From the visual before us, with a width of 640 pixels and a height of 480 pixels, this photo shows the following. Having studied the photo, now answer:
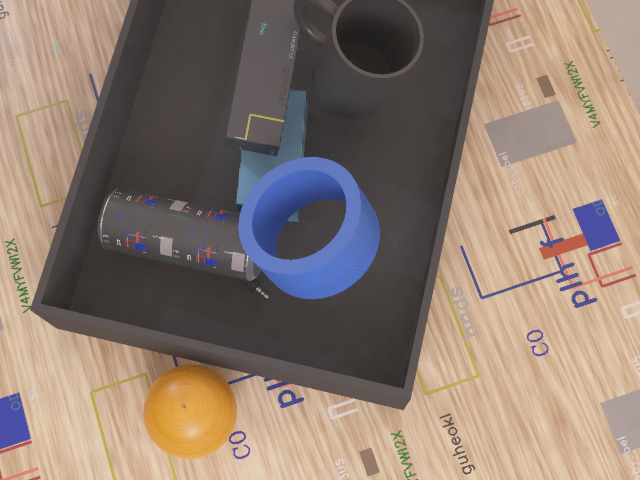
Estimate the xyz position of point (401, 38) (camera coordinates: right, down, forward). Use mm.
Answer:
(65, -161, 774)

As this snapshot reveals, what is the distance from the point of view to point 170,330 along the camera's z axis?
81.3 cm

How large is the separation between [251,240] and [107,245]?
14.2cm

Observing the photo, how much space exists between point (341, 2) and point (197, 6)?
0.134 m

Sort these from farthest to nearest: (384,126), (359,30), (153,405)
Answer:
1. (384,126)
2. (359,30)
3. (153,405)

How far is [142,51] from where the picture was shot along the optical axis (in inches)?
33.95

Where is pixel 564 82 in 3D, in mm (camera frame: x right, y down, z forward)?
(222, -143, 876)

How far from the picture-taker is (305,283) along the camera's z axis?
716 millimetres

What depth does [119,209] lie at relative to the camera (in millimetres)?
786

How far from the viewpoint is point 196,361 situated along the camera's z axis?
808 millimetres

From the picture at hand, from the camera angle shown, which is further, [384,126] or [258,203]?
[384,126]

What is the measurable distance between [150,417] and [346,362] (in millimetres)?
168

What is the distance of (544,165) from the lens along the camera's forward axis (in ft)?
2.801

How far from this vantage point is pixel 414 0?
0.897 metres

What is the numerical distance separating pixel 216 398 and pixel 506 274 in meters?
0.270

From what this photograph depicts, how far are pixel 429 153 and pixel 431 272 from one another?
14.6 cm

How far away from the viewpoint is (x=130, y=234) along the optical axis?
783 millimetres

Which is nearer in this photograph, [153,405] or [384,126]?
[153,405]

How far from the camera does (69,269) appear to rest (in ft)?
2.613

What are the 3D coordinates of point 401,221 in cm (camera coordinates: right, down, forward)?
(7.1, -1.6, 83.7)

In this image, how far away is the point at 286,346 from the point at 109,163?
222 mm

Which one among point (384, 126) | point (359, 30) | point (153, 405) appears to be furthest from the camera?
point (384, 126)

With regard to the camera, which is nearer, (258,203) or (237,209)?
(258,203)
